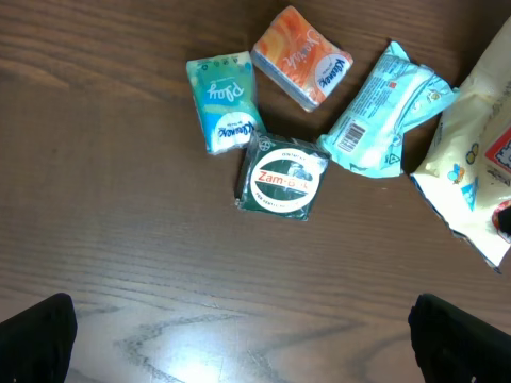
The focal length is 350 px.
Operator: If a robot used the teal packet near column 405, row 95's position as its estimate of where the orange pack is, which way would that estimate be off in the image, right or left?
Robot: right
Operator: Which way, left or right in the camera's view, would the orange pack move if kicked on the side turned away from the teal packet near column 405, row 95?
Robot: right
